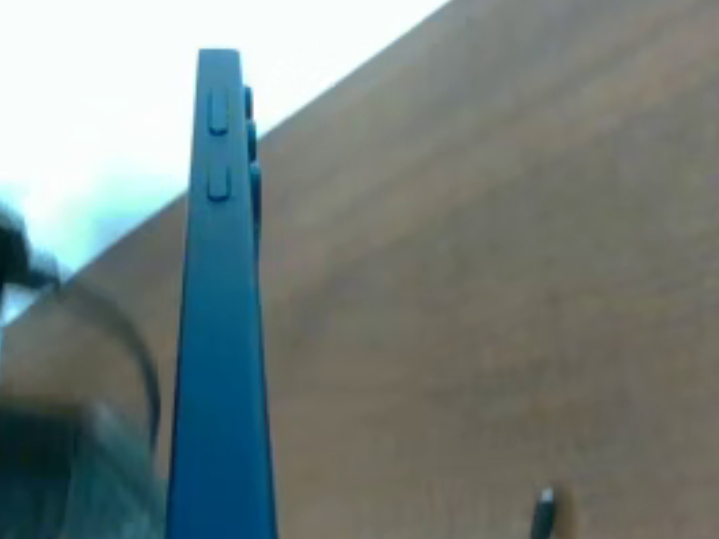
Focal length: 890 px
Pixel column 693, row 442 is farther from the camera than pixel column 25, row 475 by 4.6 inches.
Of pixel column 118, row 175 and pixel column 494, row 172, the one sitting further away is pixel column 118, row 175.
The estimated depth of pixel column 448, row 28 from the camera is 23.1 inches.
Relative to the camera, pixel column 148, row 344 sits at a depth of 29.4 inches.
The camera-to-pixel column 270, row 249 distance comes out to 25.9 inches.
